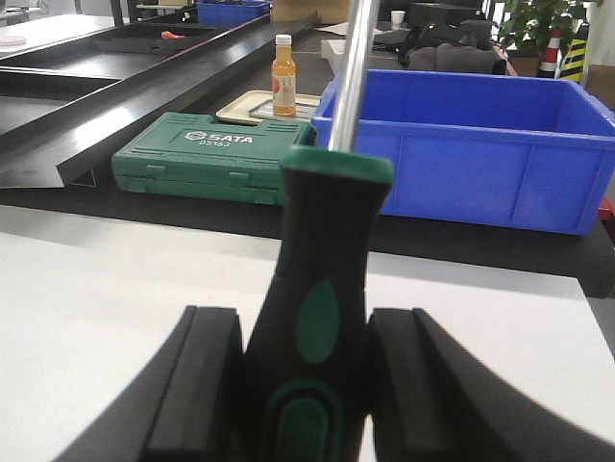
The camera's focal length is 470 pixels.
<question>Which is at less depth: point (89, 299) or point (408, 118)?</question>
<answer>Should be point (89, 299).</answer>
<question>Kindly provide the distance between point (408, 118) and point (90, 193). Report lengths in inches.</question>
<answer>Approximately 26.6 inches.</answer>
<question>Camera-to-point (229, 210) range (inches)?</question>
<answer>The depth is 34.2 inches.</answer>
